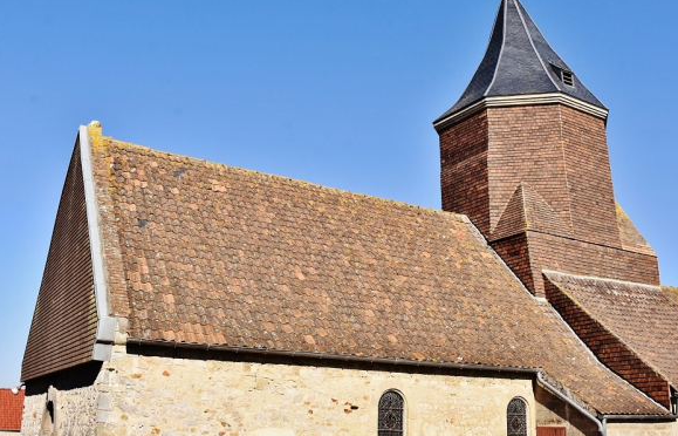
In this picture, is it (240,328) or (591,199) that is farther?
(591,199)

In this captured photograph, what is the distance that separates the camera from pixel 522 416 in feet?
42.9

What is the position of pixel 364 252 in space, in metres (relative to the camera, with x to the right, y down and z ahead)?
(0.55, 0.73, 14.33)

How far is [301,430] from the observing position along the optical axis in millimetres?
10740

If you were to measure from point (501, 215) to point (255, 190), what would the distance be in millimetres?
6857

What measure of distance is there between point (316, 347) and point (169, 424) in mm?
2585

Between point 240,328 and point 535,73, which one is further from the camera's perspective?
point 535,73

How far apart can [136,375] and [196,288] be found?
180cm

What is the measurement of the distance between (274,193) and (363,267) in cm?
261

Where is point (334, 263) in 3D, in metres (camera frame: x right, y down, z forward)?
(-0.09, 0.90, 13.51)

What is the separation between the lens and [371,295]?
1306 centimetres

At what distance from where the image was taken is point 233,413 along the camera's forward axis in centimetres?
1031

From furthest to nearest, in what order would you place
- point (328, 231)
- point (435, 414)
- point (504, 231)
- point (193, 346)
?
point (504, 231) > point (328, 231) > point (435, 414) > point (193, 346)

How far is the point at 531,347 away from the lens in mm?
13654

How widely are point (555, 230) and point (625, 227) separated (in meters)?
3.58

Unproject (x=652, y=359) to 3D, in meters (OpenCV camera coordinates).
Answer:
(6.71, 3.02, 14.40)

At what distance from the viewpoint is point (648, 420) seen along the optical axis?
505 inches

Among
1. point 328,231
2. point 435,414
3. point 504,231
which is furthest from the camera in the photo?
point 504,231

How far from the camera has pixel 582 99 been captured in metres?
18.9

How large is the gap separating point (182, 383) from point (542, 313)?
8719 millimetres

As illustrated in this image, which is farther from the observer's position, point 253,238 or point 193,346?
point 253,238

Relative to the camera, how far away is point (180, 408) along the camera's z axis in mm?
9931

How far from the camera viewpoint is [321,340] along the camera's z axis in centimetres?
1128
